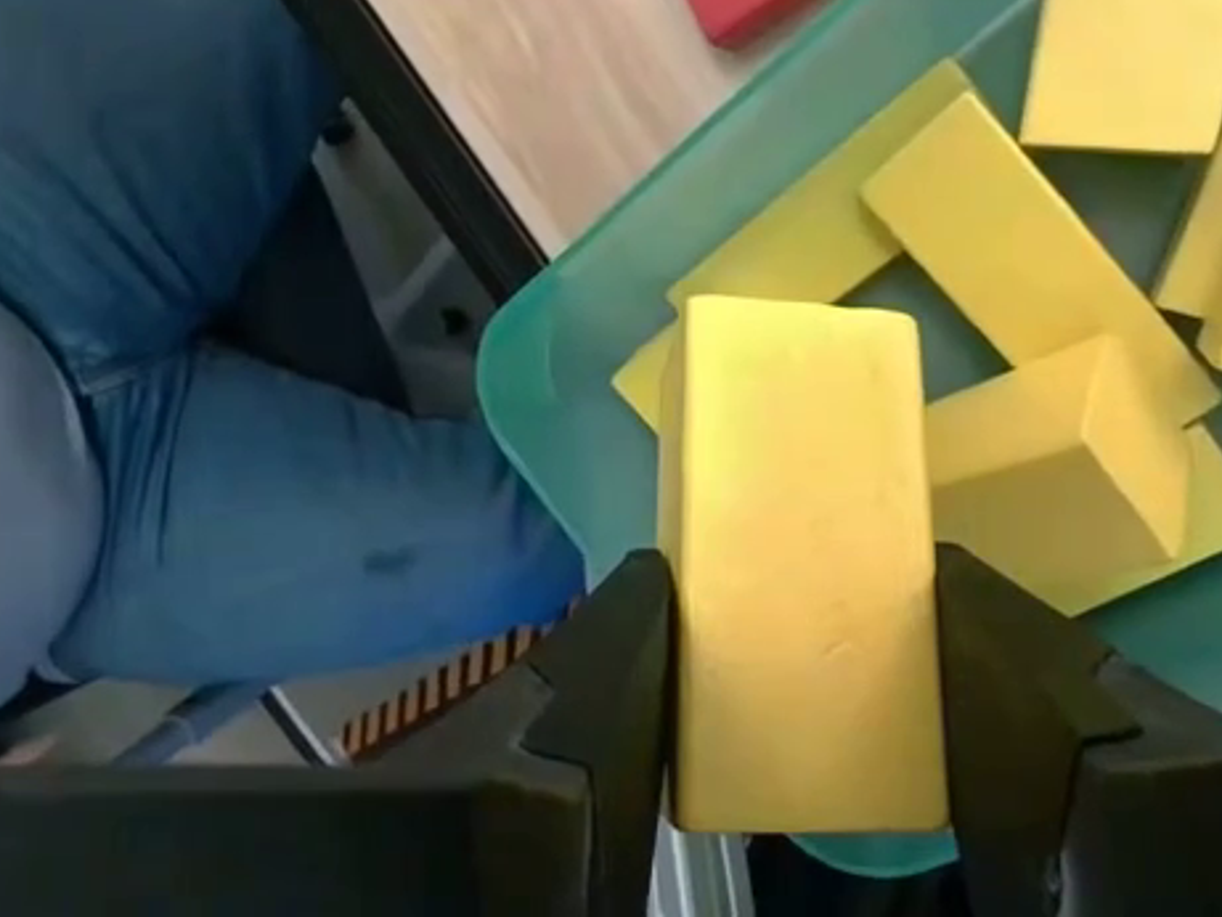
If this image loads line by line from the top down, which of the yellow block near [793, 528] or the red block near [727, 11] appears on screen first?

the red block

If the gripper always grabs whichever remaining object is closest to the camera, would it grab the red block near [727, 11] earlier than the yellow block near [793, 528]?

no

